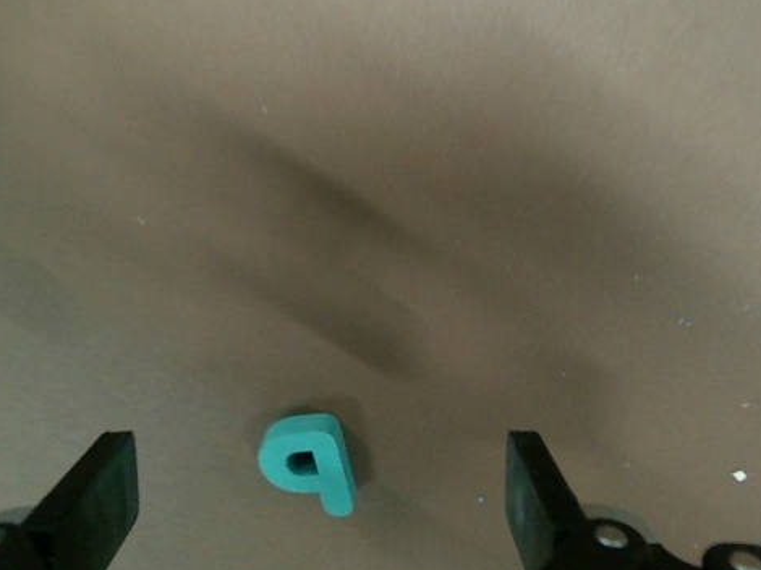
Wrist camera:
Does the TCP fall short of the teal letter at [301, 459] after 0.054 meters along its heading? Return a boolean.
False

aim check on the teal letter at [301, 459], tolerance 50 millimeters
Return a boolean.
True

